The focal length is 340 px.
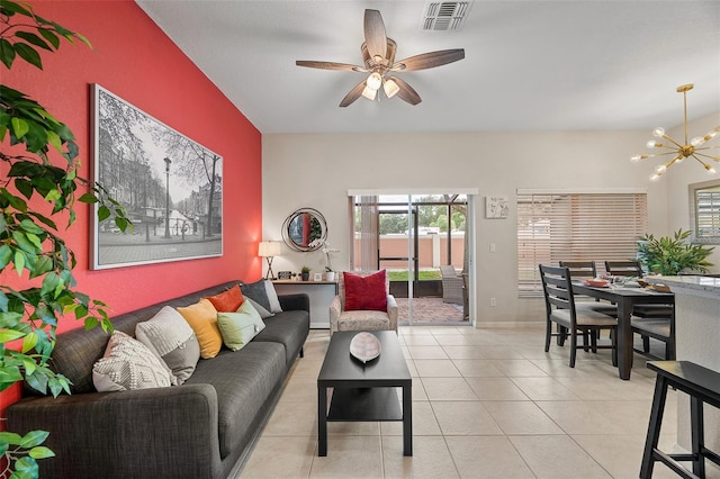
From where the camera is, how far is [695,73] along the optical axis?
3.28m

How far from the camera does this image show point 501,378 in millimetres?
3162

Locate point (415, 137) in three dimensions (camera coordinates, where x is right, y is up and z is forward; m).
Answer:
(0.82, 1.49, 5.04)

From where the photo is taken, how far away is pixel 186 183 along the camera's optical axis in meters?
2.92

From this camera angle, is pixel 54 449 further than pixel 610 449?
No

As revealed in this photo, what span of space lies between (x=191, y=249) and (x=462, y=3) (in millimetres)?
2759

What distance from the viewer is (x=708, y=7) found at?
93.5 inches

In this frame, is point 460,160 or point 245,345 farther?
point 460,160

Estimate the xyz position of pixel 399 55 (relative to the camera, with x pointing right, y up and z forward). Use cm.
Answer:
(34, 156, 293)

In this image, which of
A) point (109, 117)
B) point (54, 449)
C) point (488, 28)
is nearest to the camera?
point (54, 449)

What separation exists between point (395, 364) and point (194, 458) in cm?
123

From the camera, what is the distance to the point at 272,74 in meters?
3.26

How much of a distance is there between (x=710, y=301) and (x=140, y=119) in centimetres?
355

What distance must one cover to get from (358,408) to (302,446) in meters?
0.41

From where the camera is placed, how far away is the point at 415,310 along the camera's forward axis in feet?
18.5

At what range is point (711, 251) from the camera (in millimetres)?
4227

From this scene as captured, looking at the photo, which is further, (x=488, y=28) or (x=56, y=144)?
(x=488, y=28)

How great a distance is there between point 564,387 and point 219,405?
2.79m

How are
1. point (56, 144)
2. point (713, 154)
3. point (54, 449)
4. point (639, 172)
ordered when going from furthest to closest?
1. point (639, 172)
2. point (713, 154)
3. point (54, 449)
4. point (56, 144)

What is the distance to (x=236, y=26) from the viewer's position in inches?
100

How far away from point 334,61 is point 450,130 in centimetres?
246

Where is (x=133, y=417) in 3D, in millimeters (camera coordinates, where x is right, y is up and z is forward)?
(-951, -748, 1445)

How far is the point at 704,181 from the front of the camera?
4.36 m
